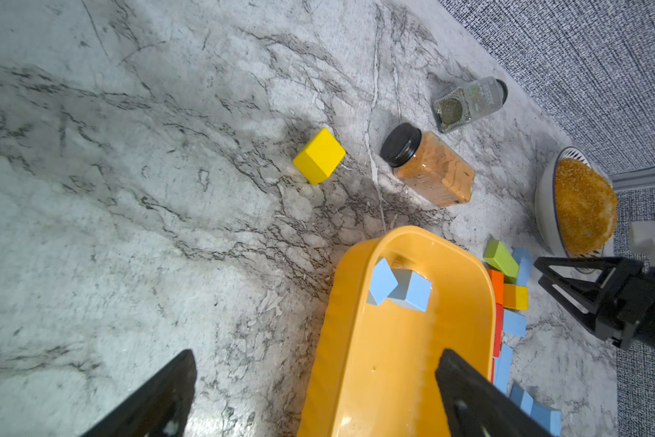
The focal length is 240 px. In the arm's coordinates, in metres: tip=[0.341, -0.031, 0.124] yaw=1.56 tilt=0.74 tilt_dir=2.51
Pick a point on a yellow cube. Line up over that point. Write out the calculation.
Yellow cube: at (318, 159)
Going straight down, the gripper lands at: (245, 305)
Error right in the image ≈ 0.049 m
Error up in the image ≈ 0.111 m
Image right, in the arm's axes = (cos(yaw), sin(yaw)) = (cos(1.56), sin(1.56)) = (0.011, 1.000)
Image up, in the arm's axes = (-sin(yaw), cos(yaw)) = (-1.000, 0.011)
Move = error right * image right + error up * image up = 0.049 * (0.011, 1.000) + 0.111 * (-1.000, 0.011) = (-0.110, 0.050) m
Target = tip + move = (0.341, -0.031) + (-0.110, 0.050) = (0.231, 0.019) m
Distance to move = sqrt((-0.110)^2 + 0.050^2) = 0.121 m
Already lined up (within 0.02 m)? 0.121 >= 0.02, so no
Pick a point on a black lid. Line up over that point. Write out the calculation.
Black lid: at (403, 141)
Going straight down, the gripper lands at: (245, 305)
Error right in the image ≈ 0.140 m
Error up in the image ≈ 0.141 m
Image right, in the arm's axes = (cos(yaw), sin(yaw)) = (cos(1.56), sin(1.56)) = (0.011, 1.000)
Image up, in the arm's axes = (-sin(yaw), cos(yaw)) = (-1.000, 0.011)
Move = error right * image right + error up * image up = 0.140 * (0.011, 1.000) + 0.141 * (-1.000, 0.011) = (-0.139, 0.142) m
Target = tip + move = (0.341, -0.031) + (-0.139, 0.142) = (0.202, 0.111) m
Distance to move = sqrt((-0.139)^2 + 0.142^2) = 0.199 m
Already lined up (within 0.02 m)? 0.199 >= 0.02, so no
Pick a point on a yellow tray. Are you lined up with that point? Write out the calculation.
Yellow tray: at (374, 393)
Going straight down, the gripper lands at: (245, 305)
Error right in the image ≈ 0.124 m
Error up in the image ≈ -0.089 m
Image right, in the arm's axes = (cos(yaw), sin(yaw)) = (cos(1.56), sin(1.56)) = (0.011, 1.000)
Image up, in the arm's axes = (-sin(yaw), cos(yaw)) = (-1.000, 0.011)
Move = error right * image right + error up * image up = 0.124 * (0.011, 1.000) + (-0.089) * (-1.000, 0.011) = (0.090, 0.123) m
Target = tip + move = (0.341, -0.031) + (0.090, 0.123) = (0.431, 0.092) m
Distance to move = sqrt(0.090^2 + 0.123^2) = 0.152 m
Lined up (within 0.02 m)? 0.152 >= 0.02, so no
